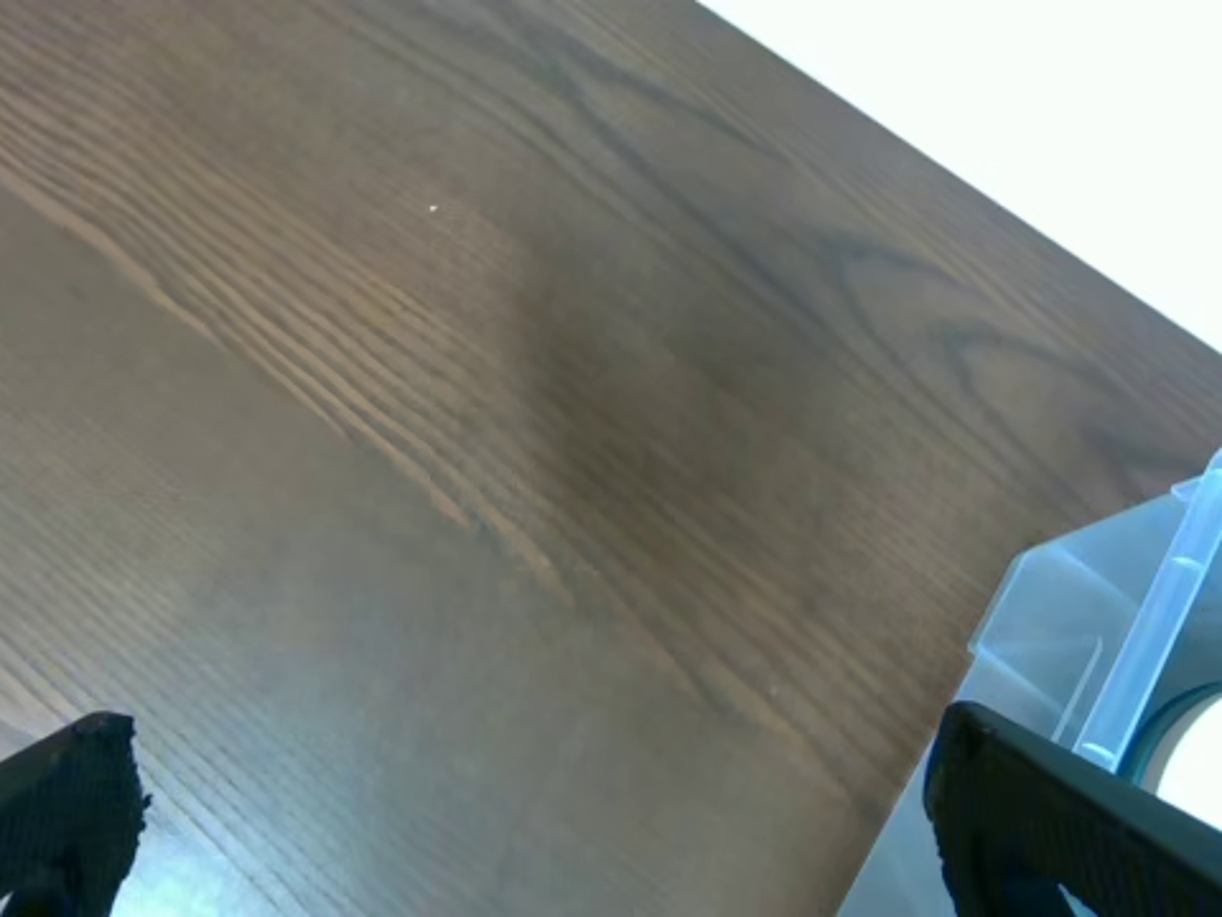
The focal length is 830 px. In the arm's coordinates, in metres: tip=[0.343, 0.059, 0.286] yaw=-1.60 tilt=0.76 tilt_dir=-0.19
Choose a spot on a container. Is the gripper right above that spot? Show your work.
Container: pixel (1164, 602)
Going straight down, the gripper lands at: (415, 720)
Offset right in the image: about 0.255 m
Offset up in the image: about 0.042 m
Image right, in the arm's axes = (cos(yaw), sin(yaw)) = (cos(-1.60), sin(-1.60)) = (-0.029, -1.000)
Image up, in the arm's axes = (-sin(yaw), cos(yaw)) = (1.000, -0.029)
Move = offset right * image right + offset up * image up = 0.255 * (-0.029, -1.000) + 0.042 * (1.000, -0.029) = (0.035, -0.256) m
Target = tip + move = (0.343, 0.059) + (0.035, -0.256) = (0.378, -0.197) m
Distance to move = sqrt(0.035^2 + (-0.256)^2) = 0.258 m
Lined up (within 0.02 m)? 0.258 >= 0.02, so no
